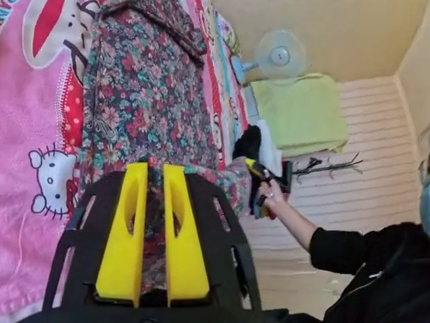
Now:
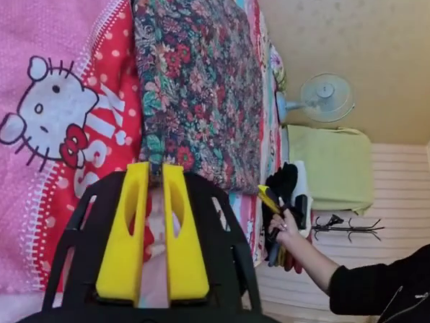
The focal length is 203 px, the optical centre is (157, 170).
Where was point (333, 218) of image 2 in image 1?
[312, 161]
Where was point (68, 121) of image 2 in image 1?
[65, 180]
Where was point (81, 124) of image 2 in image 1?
[71, 178]
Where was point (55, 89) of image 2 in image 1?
[52, 165]
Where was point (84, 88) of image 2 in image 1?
[67, 155]
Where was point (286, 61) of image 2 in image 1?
[234, 23]
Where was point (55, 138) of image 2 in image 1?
[63, 199]
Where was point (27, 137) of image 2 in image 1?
[48, 206]
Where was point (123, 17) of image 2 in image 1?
[72, 89]
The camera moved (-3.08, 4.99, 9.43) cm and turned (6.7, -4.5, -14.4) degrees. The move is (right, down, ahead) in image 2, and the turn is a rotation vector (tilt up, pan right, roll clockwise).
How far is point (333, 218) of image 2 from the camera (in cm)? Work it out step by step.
In image 1: (312, 161)
Lens distortion: too large to triangulate
Estimated depth ≈ 158.7 cm
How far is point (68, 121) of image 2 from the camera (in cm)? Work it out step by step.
In image 1: (65, 180)
Lens distortion: too large to triangulate
Estimated depth ≈ 13.5 cm
